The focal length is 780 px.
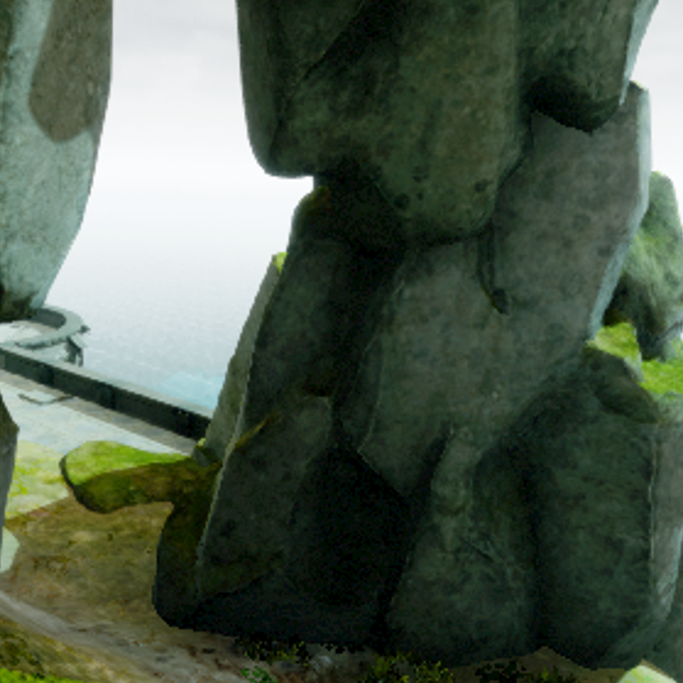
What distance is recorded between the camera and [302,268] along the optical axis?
36.9 feet

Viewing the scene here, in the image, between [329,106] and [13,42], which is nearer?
[13,42]

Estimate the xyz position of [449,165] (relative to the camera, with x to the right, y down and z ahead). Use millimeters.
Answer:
(1112, -1955, 9886)

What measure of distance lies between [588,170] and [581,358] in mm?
2351

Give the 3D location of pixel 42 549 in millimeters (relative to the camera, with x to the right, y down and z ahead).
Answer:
(-5702, 4000, 13858)

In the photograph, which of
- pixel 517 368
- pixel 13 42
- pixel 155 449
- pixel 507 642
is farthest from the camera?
pixel 155 449

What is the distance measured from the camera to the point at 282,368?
11.3 metres

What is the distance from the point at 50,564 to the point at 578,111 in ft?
35.4

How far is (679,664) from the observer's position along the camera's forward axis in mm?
13650

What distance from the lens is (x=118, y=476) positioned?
17058mm

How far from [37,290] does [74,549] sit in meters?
10.3

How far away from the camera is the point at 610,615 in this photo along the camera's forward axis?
454 inches

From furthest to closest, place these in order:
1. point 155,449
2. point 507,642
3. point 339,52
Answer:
point 155,449, point 507,642, point 339,52

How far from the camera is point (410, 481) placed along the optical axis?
11.2 m

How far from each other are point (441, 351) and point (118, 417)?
1609 cm

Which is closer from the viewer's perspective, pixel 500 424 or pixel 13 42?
pixel 13 42

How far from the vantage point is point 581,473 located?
11386mm

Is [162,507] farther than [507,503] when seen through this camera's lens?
Yes

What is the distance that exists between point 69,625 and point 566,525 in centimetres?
727

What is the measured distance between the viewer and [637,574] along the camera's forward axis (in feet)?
37.1

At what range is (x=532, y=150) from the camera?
10.6 metres

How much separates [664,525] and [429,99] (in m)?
6.30

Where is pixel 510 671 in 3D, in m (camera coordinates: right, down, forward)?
(2.31, 4.75, 11.43)
